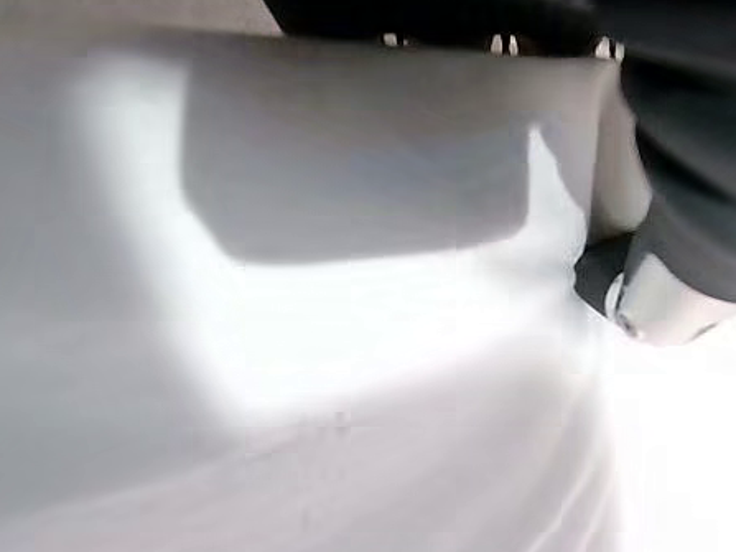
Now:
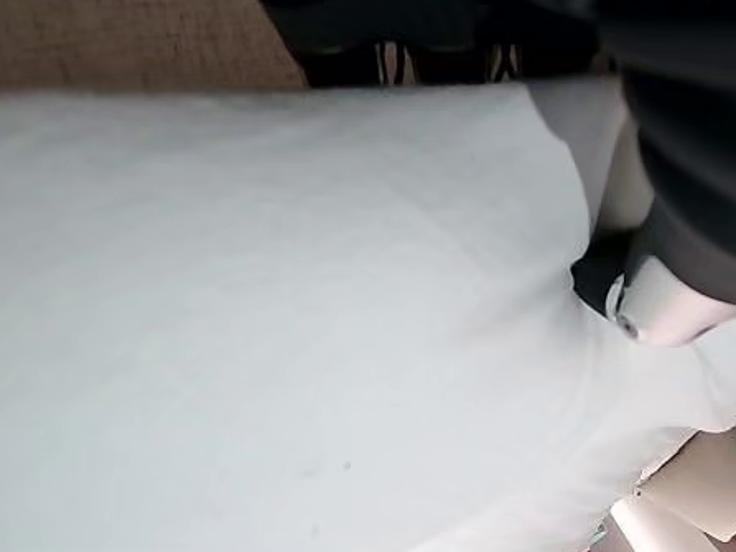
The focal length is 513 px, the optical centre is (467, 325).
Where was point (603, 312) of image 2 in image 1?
moved
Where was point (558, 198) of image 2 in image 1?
moved
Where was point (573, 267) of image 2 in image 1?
moved
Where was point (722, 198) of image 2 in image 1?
on the gripper
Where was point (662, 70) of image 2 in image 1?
on the gripper
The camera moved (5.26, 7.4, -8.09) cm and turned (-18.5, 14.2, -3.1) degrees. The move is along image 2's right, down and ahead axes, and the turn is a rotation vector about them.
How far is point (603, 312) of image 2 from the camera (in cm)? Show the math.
Same point in image 1: it moved, so can't triangulate
Estimated depth: about 13.6 cm
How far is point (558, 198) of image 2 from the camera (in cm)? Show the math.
Same point in image 1: it moved, so can't triangulate
Estimated depth: about 12.1 cm
